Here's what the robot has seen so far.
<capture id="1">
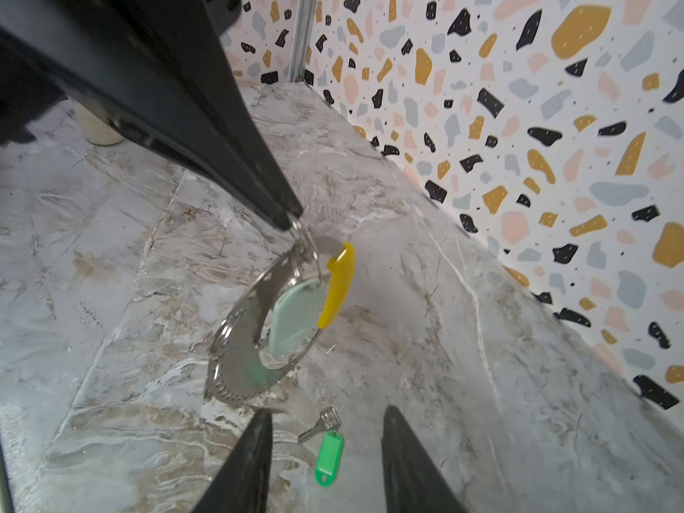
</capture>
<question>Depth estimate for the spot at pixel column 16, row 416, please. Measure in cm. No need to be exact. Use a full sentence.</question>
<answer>The estimated depth of the spot at pixel column 16, row 416 from the camera is 26cm.</answer>
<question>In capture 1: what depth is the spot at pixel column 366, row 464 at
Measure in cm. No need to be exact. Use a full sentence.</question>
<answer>Relative to the camera, the spot at pixel column 366, row 464 sits at a depth of 33cm.</answer>
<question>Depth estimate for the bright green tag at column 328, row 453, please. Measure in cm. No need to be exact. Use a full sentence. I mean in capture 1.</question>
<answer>The camera's distance to the bright green tag at column 328, row 453 comes out to 32cm.</answer>
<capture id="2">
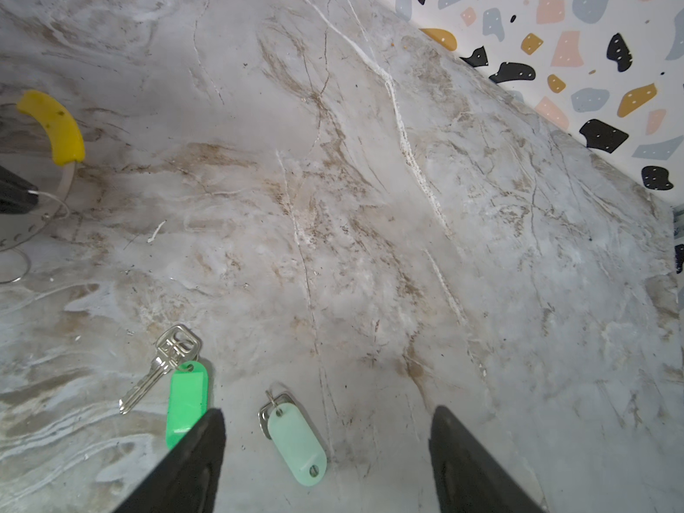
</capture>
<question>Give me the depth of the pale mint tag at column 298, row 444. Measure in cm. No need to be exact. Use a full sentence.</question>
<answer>The pale mint tag at column 298, row 444 appears at a camera distance of 19cm.</answer>
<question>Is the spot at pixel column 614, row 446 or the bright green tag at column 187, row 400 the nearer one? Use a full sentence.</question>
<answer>Of the spot at pixel column 614, row 446 and the bright green tag at column 187, row 400, the shallower in depth is the bright green tag at column 187, row 400.</answer>
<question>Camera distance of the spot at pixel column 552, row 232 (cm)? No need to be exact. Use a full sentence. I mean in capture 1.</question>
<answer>The camera sees the spot at pixel column 552, row 232 at a depth of 55cm.</answer>
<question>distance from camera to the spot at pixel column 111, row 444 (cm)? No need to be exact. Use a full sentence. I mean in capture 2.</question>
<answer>The distance between the lens and the spot at pixel column 111, row 444 is 16cm.</answer>
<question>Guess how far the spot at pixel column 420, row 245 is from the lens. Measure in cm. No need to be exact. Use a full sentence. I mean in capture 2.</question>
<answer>Looking through the camera, the spot at pixel column 420, row 245 is about 27cm away.</answer>
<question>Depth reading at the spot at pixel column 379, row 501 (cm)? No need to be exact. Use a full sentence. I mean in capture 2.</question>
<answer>Relative to the camera, the spot at pixel column 379, row 501 sits at a depth of 19cm.</answer>
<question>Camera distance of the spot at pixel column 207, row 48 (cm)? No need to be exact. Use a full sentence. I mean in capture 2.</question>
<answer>The spot at pixel column 207, row 48 appears at a camera distance of 28cm.</answer>
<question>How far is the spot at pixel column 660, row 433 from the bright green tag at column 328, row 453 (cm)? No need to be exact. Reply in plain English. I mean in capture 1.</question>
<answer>Straight-line distance, the spot at pixel column 660, row 433 to the bright green tag at column 328, row 453: 53cm.</answer>
